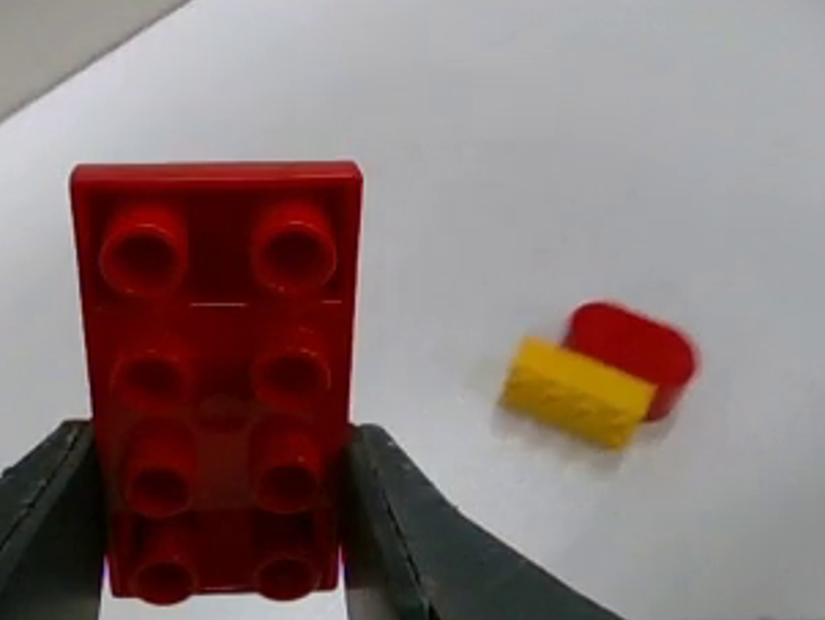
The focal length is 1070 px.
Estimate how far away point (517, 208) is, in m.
0.60
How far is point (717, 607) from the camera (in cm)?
46.4
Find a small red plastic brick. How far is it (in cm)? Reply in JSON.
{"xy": [214, 266], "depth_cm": 12.4}
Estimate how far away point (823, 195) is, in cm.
61.0
